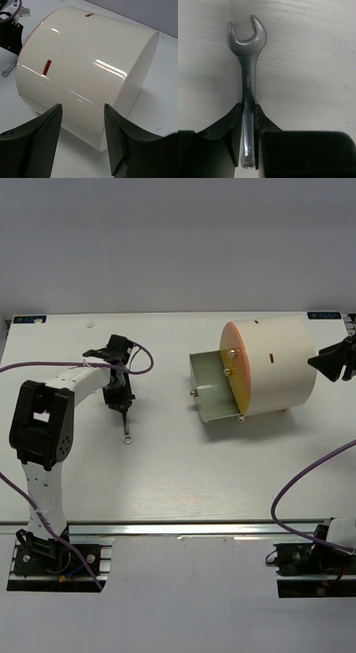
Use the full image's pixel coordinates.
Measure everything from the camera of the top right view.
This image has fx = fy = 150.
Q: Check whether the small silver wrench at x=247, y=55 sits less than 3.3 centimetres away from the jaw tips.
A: no
